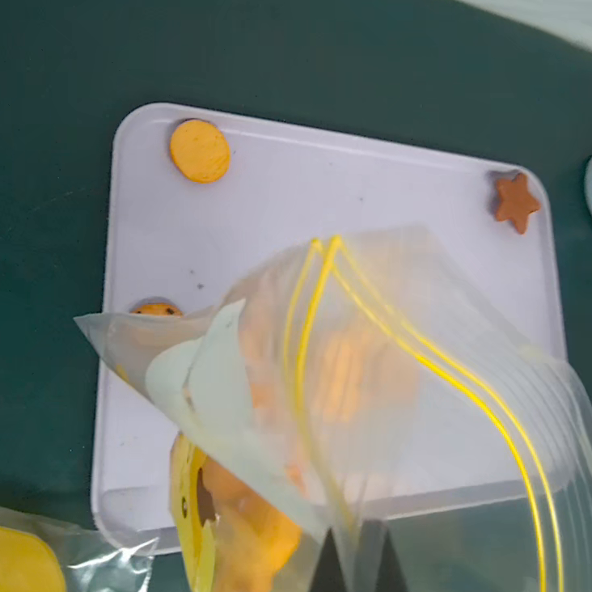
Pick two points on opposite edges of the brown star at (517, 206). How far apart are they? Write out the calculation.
Physical span ≈ 5.0 cm
Opposite edges: (517, 173), (517, 232)
Apparent span = 232 - 173 = 59 px
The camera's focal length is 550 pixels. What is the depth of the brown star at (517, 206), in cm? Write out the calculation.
Distance = focal length · physical span / apparent span = 550 · 5.0 / 59 = 46.6 cm
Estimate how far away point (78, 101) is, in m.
0.36
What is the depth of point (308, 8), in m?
0.46
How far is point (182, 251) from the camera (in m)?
0.37
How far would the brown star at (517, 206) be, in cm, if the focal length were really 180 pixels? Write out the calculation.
Distance = focal length · physical span / apparent span = 180 · 5.0 / 59 = 15.3 cm
